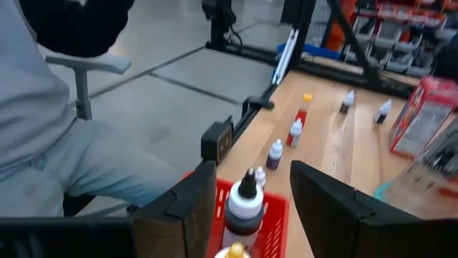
Moving straight along its axis, the tool tip reaches the level of the white-capped dark bottle located at column 243, row 208 after 0.052 meters.
According to the wrist camera, the white-capped dark bottle located at column 243, row 208 sits relative to the claw's center line at 0.065 meters down.
